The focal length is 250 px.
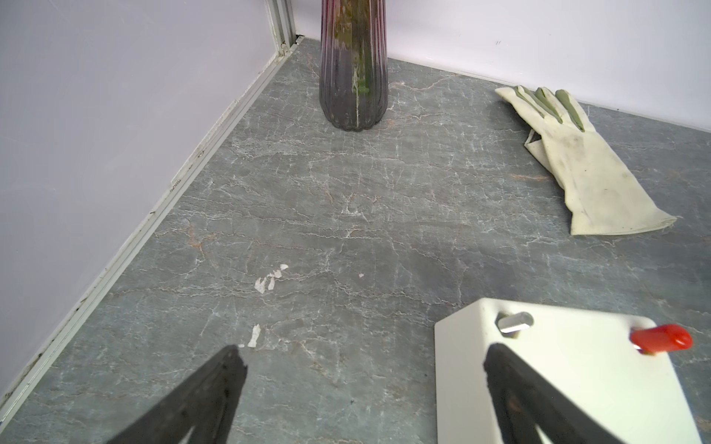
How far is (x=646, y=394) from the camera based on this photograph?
137mm

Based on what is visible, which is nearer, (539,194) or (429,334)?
(429,334)

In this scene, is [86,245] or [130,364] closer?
[130,364]

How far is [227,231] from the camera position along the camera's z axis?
11.69 inches

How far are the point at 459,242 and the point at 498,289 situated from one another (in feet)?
0.202

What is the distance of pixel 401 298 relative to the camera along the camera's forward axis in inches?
10.48

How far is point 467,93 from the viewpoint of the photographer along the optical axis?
16.61 inches

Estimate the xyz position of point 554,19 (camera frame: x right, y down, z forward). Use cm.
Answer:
(29.8, -28.5, 38.0)

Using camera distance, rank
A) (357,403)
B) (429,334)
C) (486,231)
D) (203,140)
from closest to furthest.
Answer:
(357,403) < (429,334) < (486,231) < (203,140)

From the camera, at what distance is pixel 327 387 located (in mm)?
228

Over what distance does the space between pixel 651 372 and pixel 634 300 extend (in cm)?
18.4

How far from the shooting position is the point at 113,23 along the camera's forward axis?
260 millimetres

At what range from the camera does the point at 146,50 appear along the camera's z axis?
0.293m

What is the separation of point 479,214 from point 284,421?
0.292m

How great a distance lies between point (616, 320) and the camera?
0.155 metres

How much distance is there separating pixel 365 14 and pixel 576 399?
34.6cm

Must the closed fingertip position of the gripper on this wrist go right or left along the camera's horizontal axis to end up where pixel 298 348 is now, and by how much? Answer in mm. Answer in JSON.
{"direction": "left", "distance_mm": 58}

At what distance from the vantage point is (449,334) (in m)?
0.207

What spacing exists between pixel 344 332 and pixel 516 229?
234 mm

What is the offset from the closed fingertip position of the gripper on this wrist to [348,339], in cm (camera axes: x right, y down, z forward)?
(-1.0, 6.1, 15.2)

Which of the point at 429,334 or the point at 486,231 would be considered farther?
the point at 486,231

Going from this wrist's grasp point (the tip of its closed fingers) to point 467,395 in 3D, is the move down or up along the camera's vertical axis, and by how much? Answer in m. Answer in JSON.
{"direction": "down", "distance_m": 0.058}

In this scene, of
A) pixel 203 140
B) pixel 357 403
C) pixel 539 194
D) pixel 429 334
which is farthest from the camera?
pixel 203 140

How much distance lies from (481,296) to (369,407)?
15.3 cm

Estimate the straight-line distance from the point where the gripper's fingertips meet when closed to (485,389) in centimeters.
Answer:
9.4

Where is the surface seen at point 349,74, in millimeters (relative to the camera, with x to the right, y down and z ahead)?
(-12, -176, 324)

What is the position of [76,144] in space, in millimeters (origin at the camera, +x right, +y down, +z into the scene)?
(-282, -69, 249)
